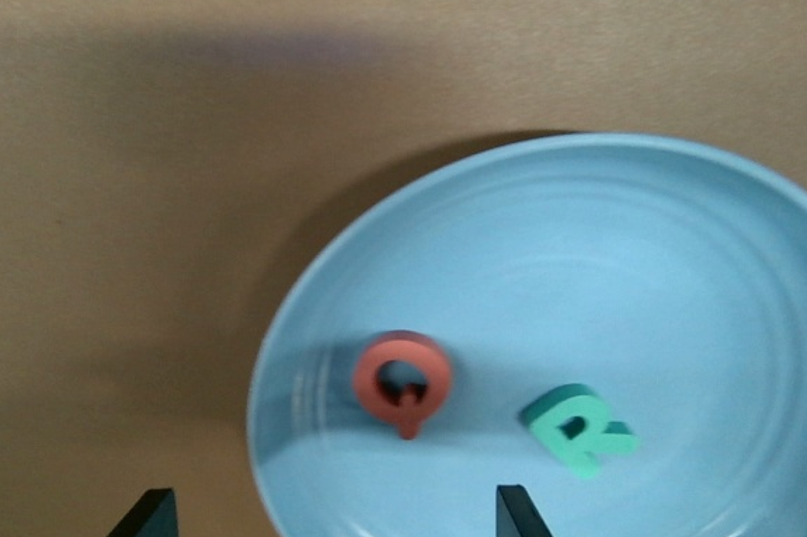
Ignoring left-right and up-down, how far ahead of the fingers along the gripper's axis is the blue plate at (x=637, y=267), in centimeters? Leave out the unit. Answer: 1.0
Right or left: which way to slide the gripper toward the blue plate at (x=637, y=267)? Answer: right
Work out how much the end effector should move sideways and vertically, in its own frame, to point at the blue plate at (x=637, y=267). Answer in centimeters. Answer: right 9.2, up 6.8
